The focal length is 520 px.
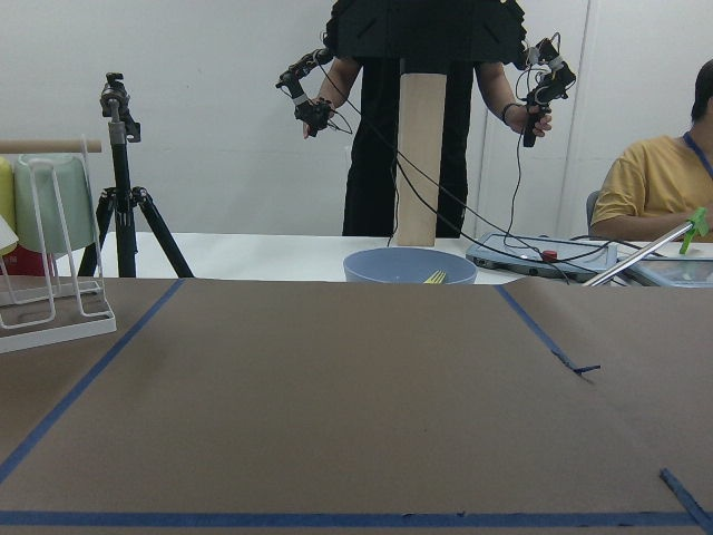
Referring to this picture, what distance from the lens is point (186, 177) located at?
2390 mm

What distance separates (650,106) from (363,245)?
6.374ft

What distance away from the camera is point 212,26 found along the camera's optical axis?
2.203 m

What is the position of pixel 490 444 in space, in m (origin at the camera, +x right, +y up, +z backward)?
(0.089, -0.116, -0.346)

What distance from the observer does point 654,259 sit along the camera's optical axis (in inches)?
42.54

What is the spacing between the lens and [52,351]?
1.485ft

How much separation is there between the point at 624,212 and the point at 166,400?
4.864ft

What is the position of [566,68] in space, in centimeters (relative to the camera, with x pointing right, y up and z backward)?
(47.7, 46.1, -118.0)

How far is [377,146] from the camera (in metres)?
1.509

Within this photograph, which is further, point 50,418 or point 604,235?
point 604,235

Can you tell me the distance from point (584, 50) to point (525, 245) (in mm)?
1642

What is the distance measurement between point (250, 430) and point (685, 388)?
1.145 ft

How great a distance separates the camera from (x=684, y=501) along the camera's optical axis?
0.299m

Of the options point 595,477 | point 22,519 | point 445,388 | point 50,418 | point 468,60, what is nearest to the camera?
point 22,519

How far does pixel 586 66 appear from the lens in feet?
7.710

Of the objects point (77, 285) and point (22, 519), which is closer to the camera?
point (22, 519)

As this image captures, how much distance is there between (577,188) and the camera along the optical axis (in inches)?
99.13

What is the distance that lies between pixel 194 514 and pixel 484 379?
0.247 meters

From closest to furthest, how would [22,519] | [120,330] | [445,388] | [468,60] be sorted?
[22,519]
[445,388]
[120,330]
[468,60]

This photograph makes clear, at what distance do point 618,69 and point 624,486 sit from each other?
8.308 ft

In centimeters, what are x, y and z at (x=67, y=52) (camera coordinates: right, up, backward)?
(-123.3, 92.6, -219.7)

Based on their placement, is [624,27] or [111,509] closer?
[111,509]

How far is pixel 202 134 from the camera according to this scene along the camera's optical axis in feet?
7.663
